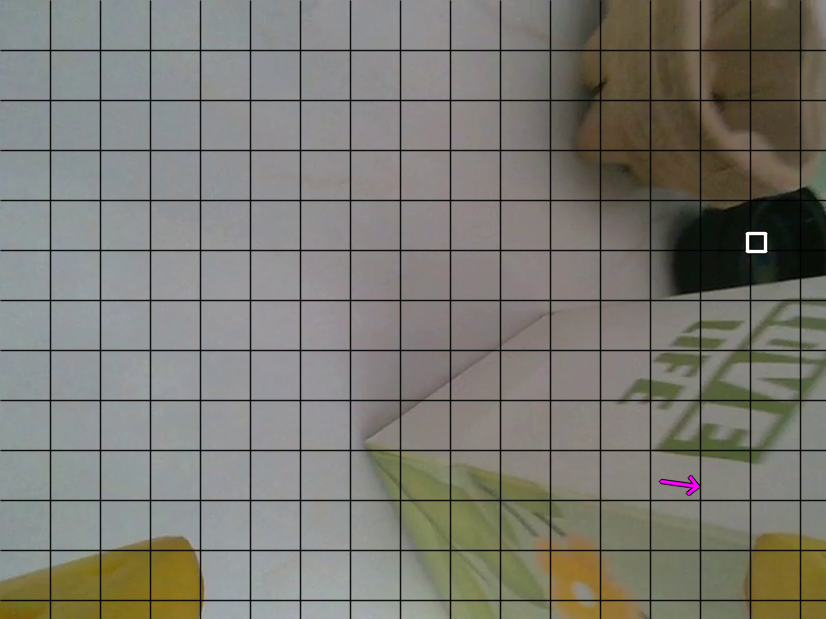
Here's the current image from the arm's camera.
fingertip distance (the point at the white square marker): 28.8 centimeters
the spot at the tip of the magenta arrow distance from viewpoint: 11.5 centimeters
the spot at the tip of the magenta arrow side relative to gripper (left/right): right
